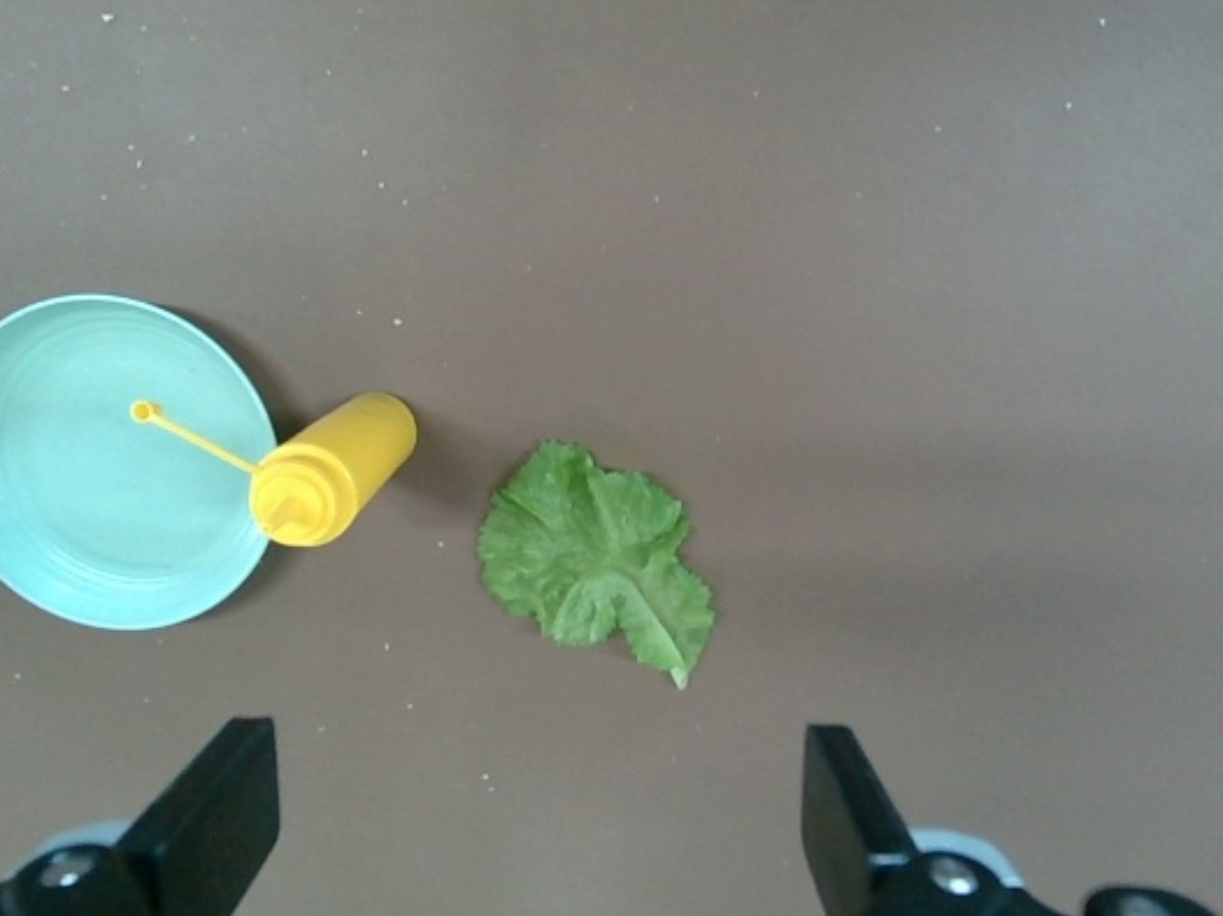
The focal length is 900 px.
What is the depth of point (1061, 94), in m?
0.492
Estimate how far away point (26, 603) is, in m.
0.557
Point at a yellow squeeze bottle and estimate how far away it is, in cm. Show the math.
Location: (315, 482)
Opposite edges: (299, 433), (367, 500)
Span in pixels = sqrt((367 - 299)^2 + (500 - 433)^2) = 95 px
Actual span: about 4.3 cm
Depth = focal length * actual span / span in pixels = 900 * 4.3 / 95 = 40.7 cm
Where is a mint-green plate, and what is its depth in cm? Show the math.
Location: (119, 528)
Opposite edges: (92, 625), (115, 298)
Span in pixels = sqrt((115 - 92)^2 + (625 - 298)^2) = 328 px
Actual span: about 19.7 cm
Depth = focal length * actual span / span in pixels = 900 * 19.7 / 328 = 54.1 cm
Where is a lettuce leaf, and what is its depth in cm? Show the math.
Location: (580, 540)
Opposite edges: (490, 509), (707, 605)
Span in pixels = sqrt((707 - 490)^2 + (605 - 509)^2) = 237 px
Actual span: about 14.4 cm
Depth = focal length * actual span / span in pixels = 900 * 14.4 / 237 = 54.7 cm
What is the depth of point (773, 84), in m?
0.493
